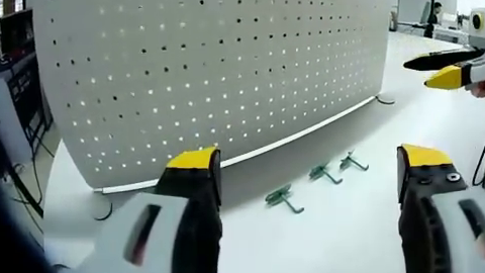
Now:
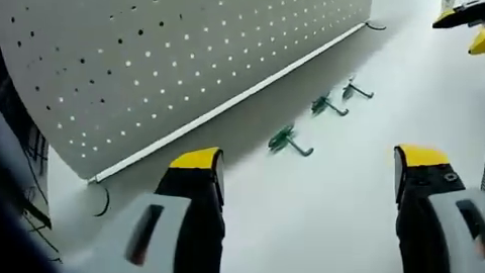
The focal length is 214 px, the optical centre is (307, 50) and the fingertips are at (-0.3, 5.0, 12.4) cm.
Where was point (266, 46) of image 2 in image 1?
[277, 101]
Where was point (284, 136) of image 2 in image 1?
[280, 194]
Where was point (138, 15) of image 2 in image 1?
[166, 55]
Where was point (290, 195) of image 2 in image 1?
[277, 243]
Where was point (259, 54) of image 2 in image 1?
[269, 108]
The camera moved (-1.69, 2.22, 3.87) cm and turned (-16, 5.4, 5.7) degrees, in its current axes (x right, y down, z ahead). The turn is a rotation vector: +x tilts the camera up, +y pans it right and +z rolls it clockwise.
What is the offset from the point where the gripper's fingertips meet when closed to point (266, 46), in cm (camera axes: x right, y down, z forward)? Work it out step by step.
In image 1: (277, 101)
Lens distortion: too large to triangulate
Depth ≈ 32.3 cm
Right of the camera = (x − centre x) × depth ÷ focal length = (266 − 307) × 32.3 ÷ 214 = -6.2 cm
Down from the camera = (y − centre y) × depth ÷ focal length = (46 − 50) × 32.3 ÷ 214 = -0.6 cm
From the fingertips = (right, down, depth) − fingertips = (-6.2, -0.6, 32.3) − (-0.3, 5.0, 12.4) = (-5.9, -5.6, 19.9) cm
Would the fingertips close on that exact spot? no
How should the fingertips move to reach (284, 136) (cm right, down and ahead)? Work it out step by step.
In image 1: (280, 194)
Lens distortion: too large to triangulate
Depth ≈ 24.6 cm
Right of the camera ≈ -2.8 cm
Down from the camera ≈ 10.5 cm
From the fingertips = (right, down, depth) − fingertips = (-2.8, 10.5, 24.6) − (-0.3, 5.0, 12.4) = (-2.5, 5.5, 12.2) cm
Would the fingertips close on that exact spot? no
